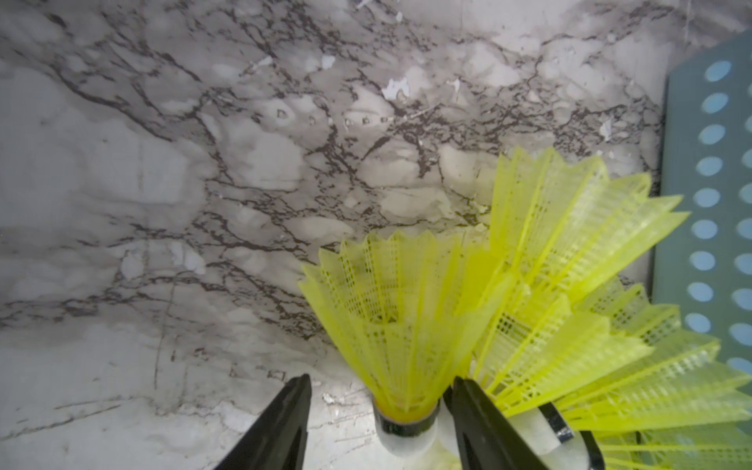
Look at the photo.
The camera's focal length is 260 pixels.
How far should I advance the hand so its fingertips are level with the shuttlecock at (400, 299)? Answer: Estimated 3.2 centimeters.
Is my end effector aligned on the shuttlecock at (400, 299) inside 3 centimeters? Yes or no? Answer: yes
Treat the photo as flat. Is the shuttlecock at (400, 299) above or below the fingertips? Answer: In the photo, the shuttlecock at (400, 299) is above the fingertips.
